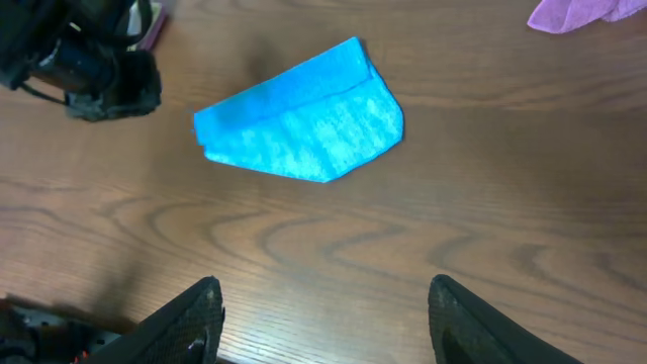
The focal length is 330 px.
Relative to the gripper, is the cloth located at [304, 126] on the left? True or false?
True
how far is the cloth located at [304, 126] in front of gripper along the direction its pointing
16.8 inches
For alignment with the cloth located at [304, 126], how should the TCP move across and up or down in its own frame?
Left: 1.1 inches, down: 2.5 inches
